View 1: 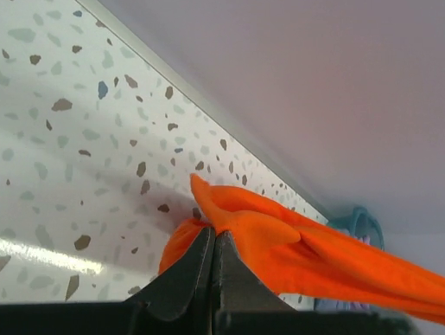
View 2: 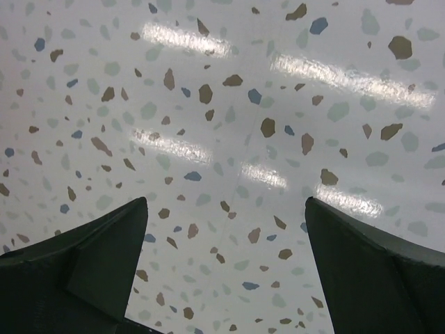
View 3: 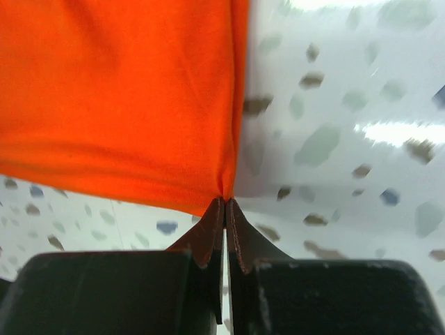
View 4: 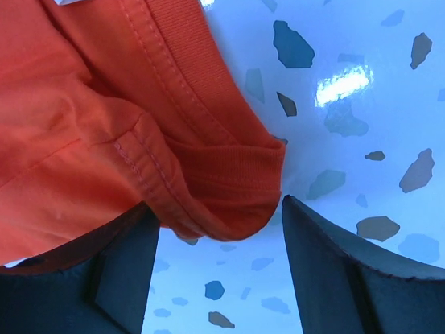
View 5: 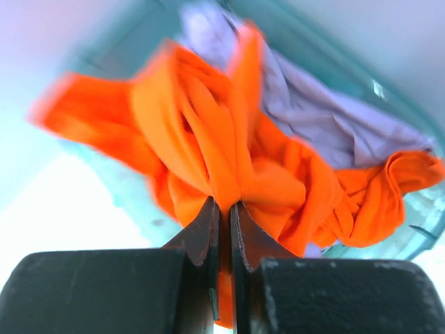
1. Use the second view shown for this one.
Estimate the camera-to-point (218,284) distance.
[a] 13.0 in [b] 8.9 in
a
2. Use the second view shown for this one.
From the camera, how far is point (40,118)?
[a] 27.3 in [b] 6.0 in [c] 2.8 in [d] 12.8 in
d
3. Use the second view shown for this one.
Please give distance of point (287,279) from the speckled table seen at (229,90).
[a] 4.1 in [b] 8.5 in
b
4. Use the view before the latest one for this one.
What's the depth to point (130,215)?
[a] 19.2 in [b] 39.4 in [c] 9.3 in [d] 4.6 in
d
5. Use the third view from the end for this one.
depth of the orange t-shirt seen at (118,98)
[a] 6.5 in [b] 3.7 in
a
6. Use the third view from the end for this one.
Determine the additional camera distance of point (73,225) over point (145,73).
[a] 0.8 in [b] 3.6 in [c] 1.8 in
b
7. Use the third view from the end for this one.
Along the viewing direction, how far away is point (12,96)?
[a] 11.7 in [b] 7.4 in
b
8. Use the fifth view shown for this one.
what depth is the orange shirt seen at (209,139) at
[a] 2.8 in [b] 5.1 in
b
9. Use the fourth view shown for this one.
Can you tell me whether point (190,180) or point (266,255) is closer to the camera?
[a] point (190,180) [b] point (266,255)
a
